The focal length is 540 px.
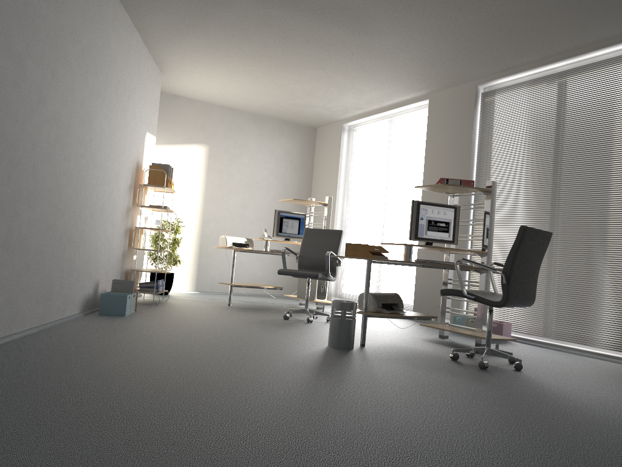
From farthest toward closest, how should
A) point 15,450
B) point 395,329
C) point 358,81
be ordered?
point 358,81 → point 395,329 → point 15,450

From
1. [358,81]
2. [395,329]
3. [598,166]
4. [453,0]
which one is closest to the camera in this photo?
[453,0]

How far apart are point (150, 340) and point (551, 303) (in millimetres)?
3908

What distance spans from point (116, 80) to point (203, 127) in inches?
125

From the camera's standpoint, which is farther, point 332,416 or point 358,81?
point 358,81

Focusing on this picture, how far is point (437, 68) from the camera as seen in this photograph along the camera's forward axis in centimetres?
621

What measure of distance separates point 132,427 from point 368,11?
4200 mm

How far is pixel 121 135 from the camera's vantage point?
5.62m

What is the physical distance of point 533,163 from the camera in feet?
18.9

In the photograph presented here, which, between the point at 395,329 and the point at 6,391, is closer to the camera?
the point at 6,391

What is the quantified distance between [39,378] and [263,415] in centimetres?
115

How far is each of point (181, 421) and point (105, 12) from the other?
13.2ft

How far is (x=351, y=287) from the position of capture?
28.0 feet

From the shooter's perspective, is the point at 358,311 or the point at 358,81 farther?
the point at 358,81

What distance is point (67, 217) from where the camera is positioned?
14.2 feet

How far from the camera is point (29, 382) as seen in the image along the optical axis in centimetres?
251

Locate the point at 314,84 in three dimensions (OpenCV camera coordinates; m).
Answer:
(0.04, -1.98, 7.17)

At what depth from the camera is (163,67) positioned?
7.00m

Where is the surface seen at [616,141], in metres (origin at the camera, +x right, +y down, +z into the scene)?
(2.86, -0.86, 5.03)

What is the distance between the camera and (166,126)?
8.14 meters

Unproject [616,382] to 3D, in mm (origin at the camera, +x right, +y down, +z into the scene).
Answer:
(2168, 1053, 3819)

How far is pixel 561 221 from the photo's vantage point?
5.43 metres

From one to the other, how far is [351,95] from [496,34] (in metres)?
2.62
